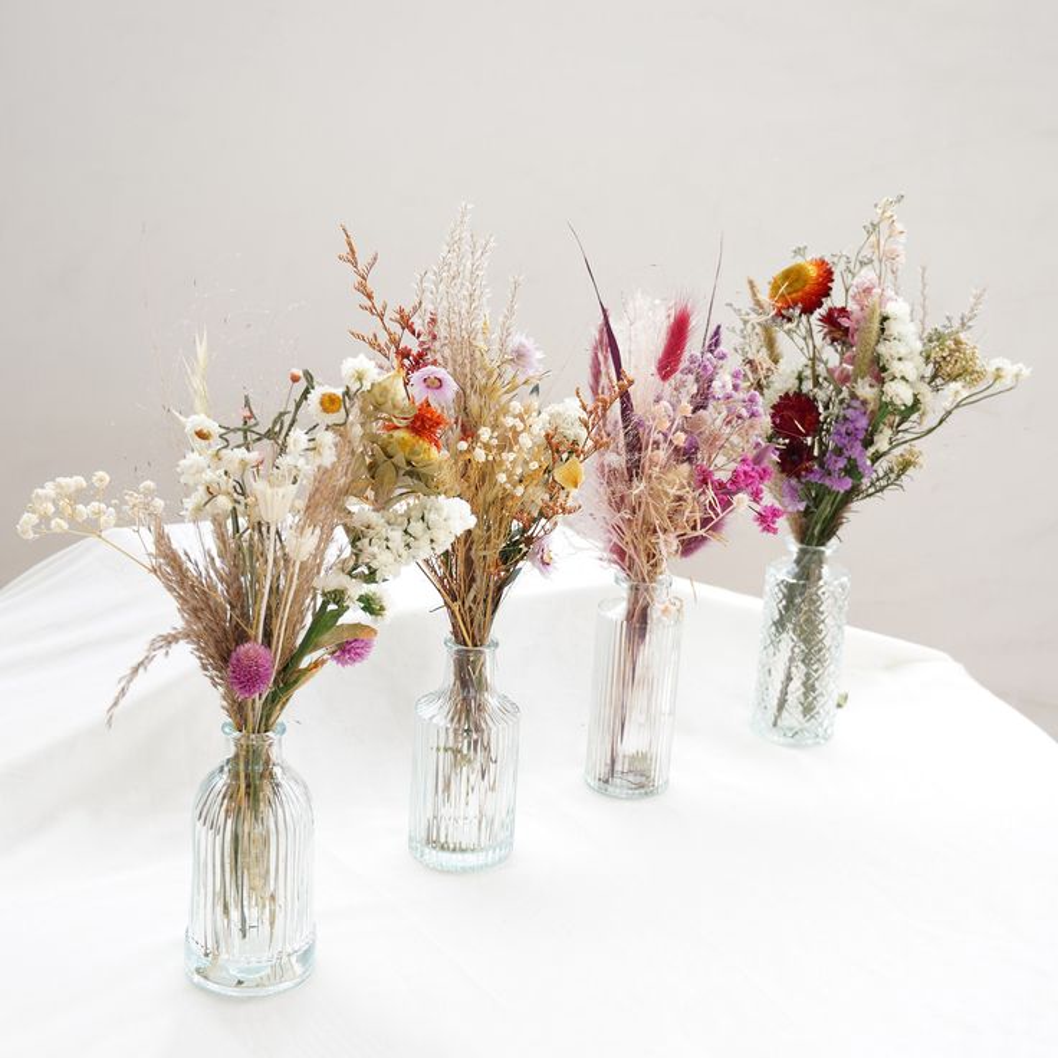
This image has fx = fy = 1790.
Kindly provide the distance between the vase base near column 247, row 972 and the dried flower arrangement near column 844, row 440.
532mm
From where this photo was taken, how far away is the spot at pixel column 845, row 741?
1284mm
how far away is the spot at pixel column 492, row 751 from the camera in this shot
1047mm
